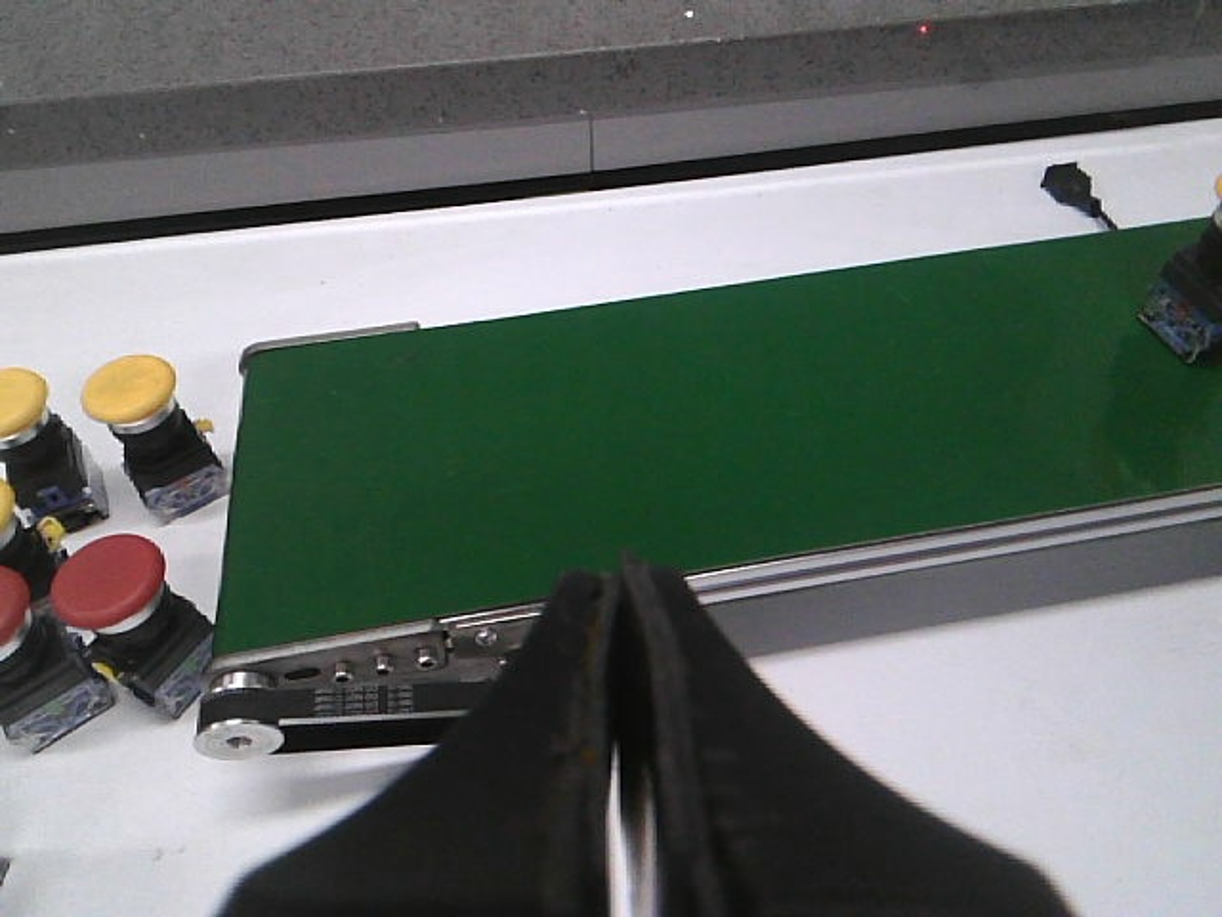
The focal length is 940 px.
How far off is the red mushroom-capped button at (111, 577) from whoever took this picture?
1. 20.2cm
2. 33.7cm
3. 56.1cm
4. 93.4cm
=> 2
How far off is the yellow mushroom-capped button at (128, 390) from whoever took this picture?
1. 118.7cm
2. 39.9cm
3. 68.8cm
4. 23.1cm
=> 2
How far off is the green conveyor belt from whoever took this picture?
1. 37.4cm
2. 53.5cm
3. 76.4cm
4. 26.2cm
=> 1
check: width of the yellow mushroom-capped button at (128, 390) < 2cm?
1. No
2. Yes
=> 1
